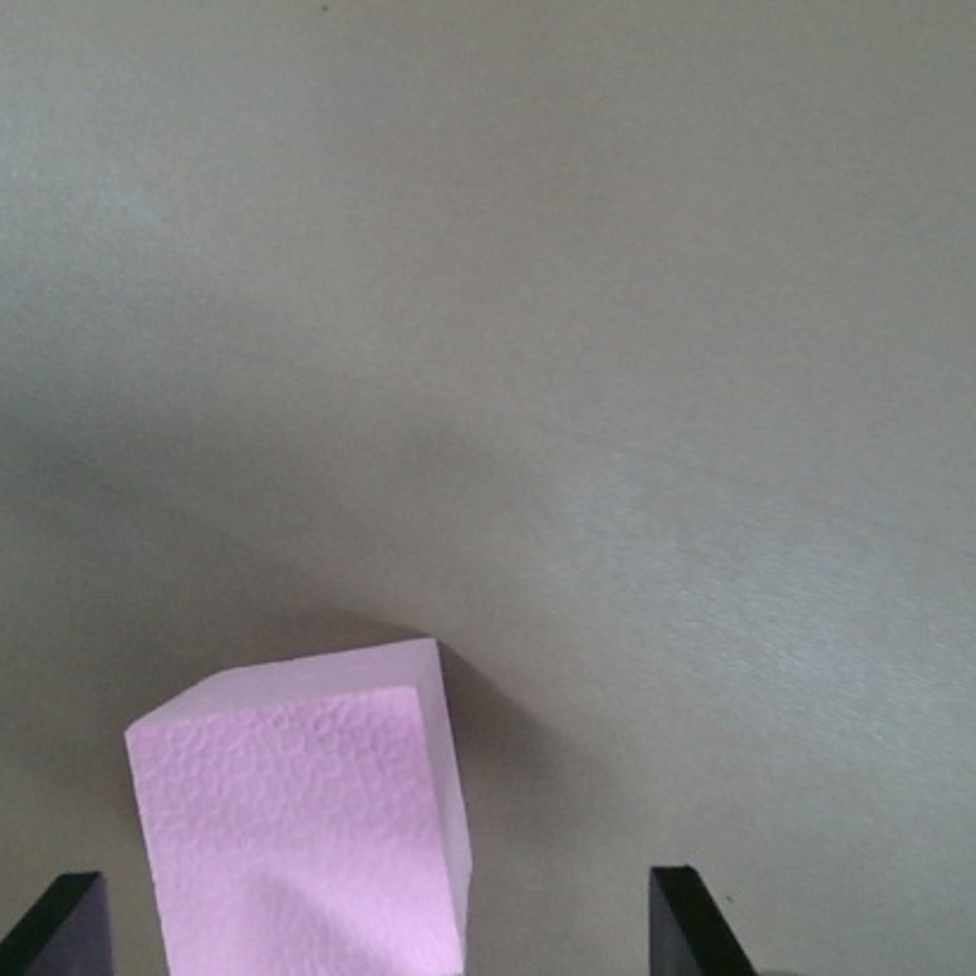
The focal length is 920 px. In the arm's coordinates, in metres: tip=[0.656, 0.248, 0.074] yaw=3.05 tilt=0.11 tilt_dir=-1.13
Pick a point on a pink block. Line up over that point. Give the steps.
Pink block: pixel (307, 856)
Where the gripper would land: (387, 865)
Error right in the picture ≈ -0.015 m
Error up in the picture ≈ 0.002 m
Picture right, in the arm's axes = (cos(yaw), sin(yaw)) = (cos(3.05), sin(3.05)) = (-0.996, 0.091)
Picture up, in the arm's axes = (-sin(yaw), cos(yaw)) = (-0.091, -0.996)
Move = error right × picture right + error up × picture up = -0.015 × (-0.996, 0.091) + 0.002 × (-0.091, -0.996) = (0.015, -0.003) m
Target = tip + move = (0.656, 0.248) + (0.015, -0.003) = (0.671, 0.245) m
Distance to move = √(0.015² + (-0.003)²) = 0.015 m
Already lined up (within 0.02 m)? 0.015 < 0.02, so yes
